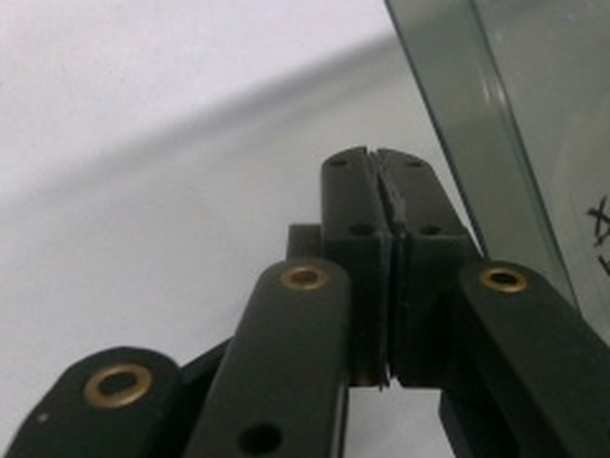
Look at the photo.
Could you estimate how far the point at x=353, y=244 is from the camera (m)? 0.08
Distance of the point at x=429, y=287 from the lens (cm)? 8
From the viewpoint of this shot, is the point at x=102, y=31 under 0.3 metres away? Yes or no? yes
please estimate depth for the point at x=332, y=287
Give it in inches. 3
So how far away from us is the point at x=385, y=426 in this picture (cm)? 11
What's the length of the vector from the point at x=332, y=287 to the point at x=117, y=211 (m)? 0.06
